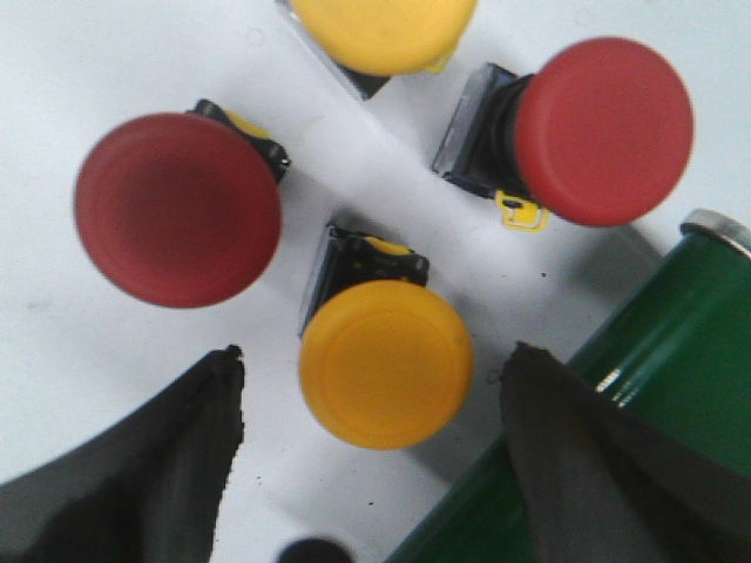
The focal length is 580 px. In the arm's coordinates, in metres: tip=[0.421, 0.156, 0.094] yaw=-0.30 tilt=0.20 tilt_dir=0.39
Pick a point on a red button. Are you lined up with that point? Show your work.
Red button: pixel (178, 210)
Going straight down, the gripper lands at: (367, 401)
Offset right in the picture ≈ -0.038 m
Offset up in the picture ≈ 0.041 m
Picture right, in the arm's axes = (cos(yaw), sin(yaw)) = (cos(-0.30), sin(-0.30)) = (0.955, -0.296)
Picture up, in the arm's axes = (-sin(yaw), cos(yaw)) = (0.296, 0.955)
Move = offset right × picture right + offset up × picture up = -0.038 × (0.955, -0.296) + 0.041 × (0.296, 0.955) = (-0.024, 0.050) m
Target = tip + move = (0.421, 0.156) + (-0.024, 0.050) = (0.397, 0.206) m
Distance to move = √((-0.024)² + 0.050²) = 0.055 m
Lined up (within 0.02 m)? 0.055 ≥ 0.02, so no
